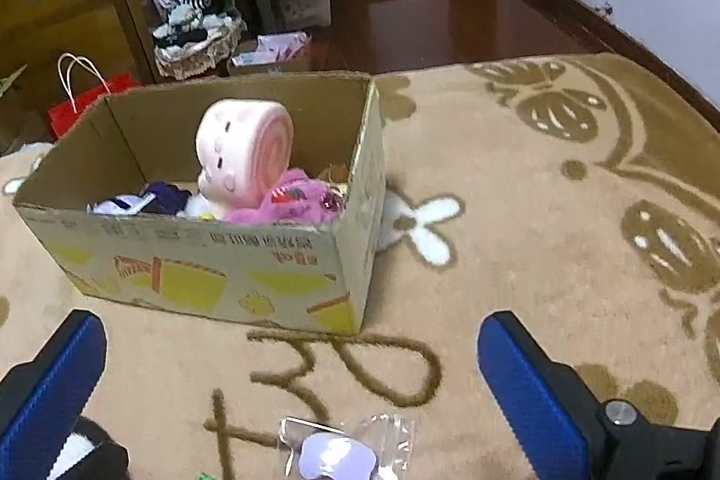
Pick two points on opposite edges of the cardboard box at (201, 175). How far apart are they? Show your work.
Real size ≈ 17.9 cm
Edge pixels: (184, 313), (214, 79)
Size in the image = sqrt((214 - 184)^2 + (313 - 79)^2) = 236 px
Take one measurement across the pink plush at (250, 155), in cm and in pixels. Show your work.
Real size ≈ 6.6 cm
Edge pixels: (197, 153), (289, 157)
Size in the image = sqrt((289 - 197)^2 + (157 - 153)^2) = 92 px
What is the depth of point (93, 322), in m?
0.102
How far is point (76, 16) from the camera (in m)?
1.364
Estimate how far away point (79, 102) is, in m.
0.987
